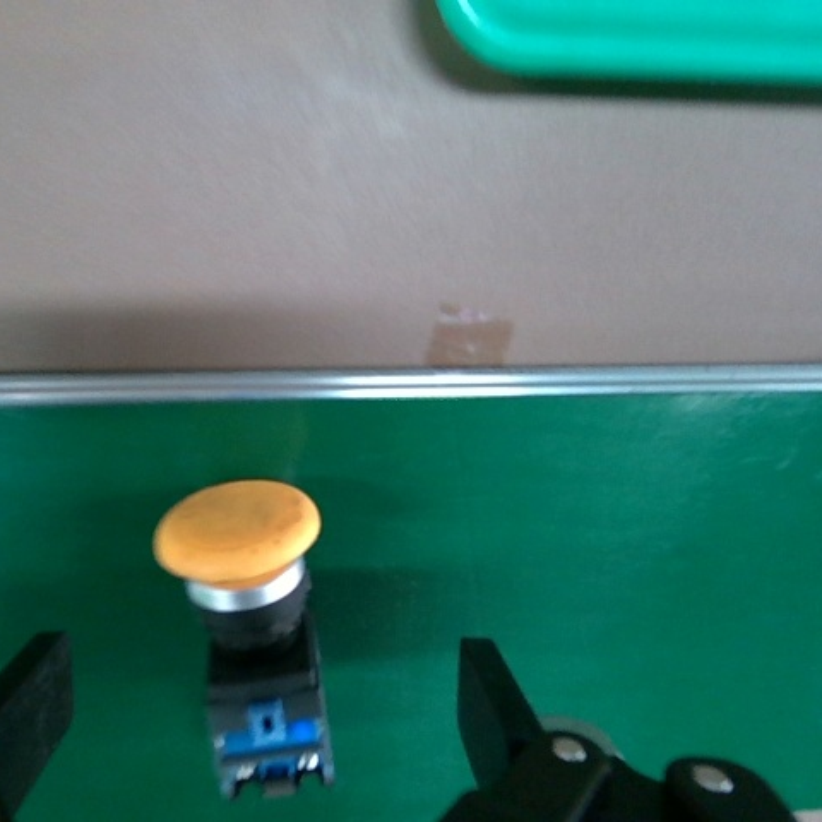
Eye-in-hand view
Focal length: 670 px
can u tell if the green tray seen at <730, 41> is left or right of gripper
Right
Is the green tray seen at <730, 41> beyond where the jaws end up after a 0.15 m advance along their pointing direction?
No
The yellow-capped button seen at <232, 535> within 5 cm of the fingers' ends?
Yes
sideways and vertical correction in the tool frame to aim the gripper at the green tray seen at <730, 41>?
Right by 0.145 m / up by 0.173 m
